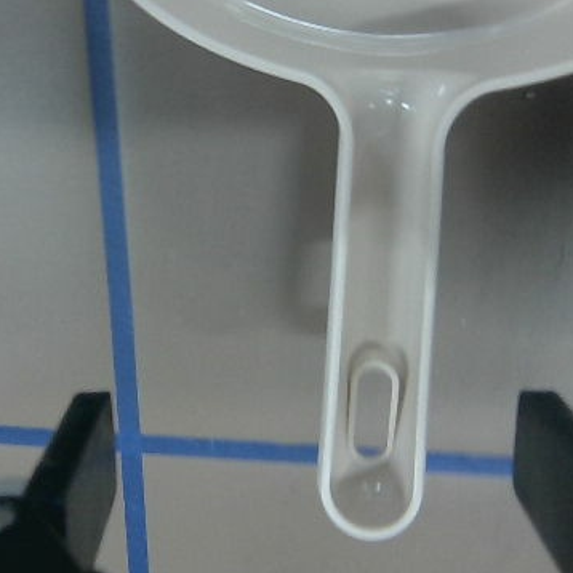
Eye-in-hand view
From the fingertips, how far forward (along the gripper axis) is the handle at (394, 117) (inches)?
Estimated 3.0 inches.
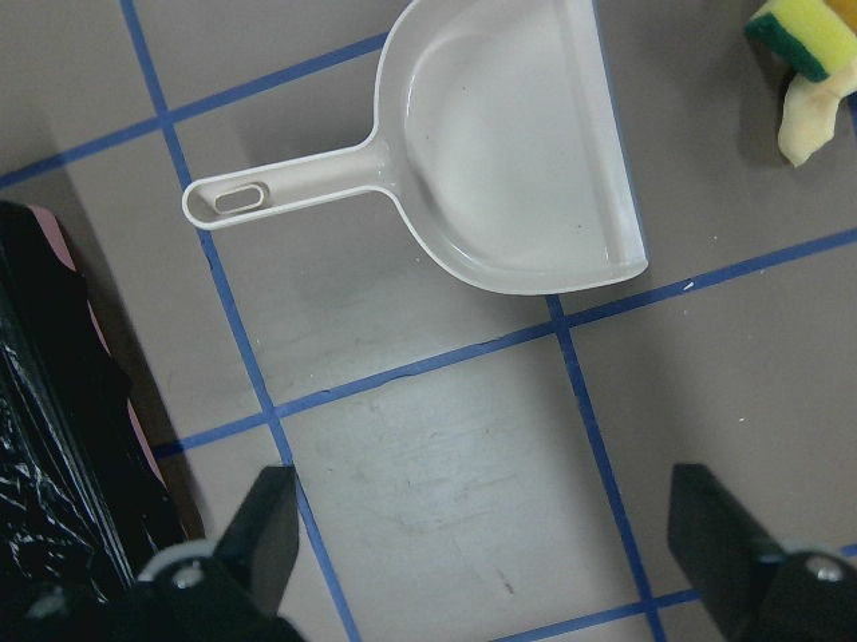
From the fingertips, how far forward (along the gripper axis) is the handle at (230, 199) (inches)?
Estimated 9.4 inches.
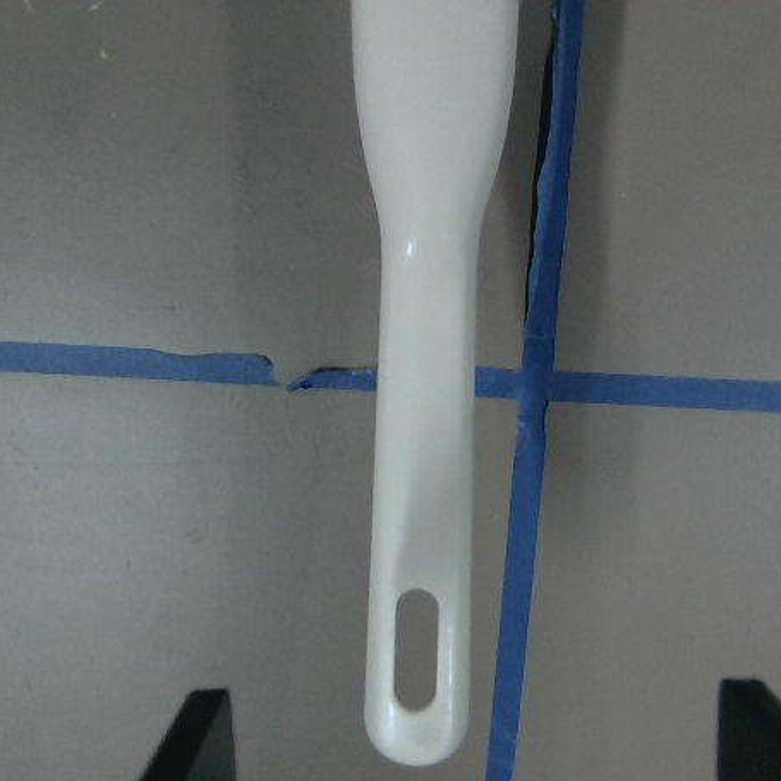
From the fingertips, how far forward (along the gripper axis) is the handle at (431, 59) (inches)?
Estimated 1.2 inches.
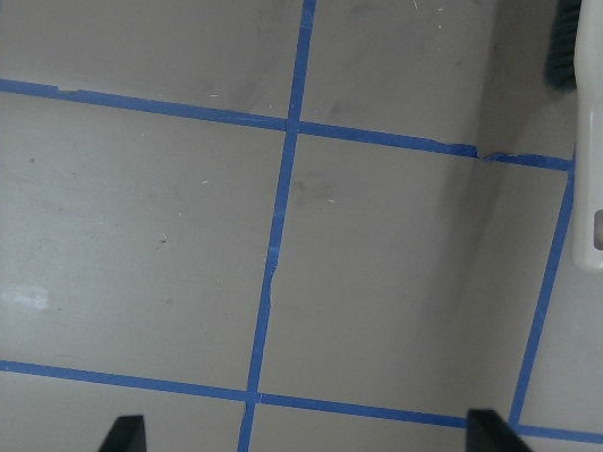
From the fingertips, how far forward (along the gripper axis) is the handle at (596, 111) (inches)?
Estimated 8.6 inches.
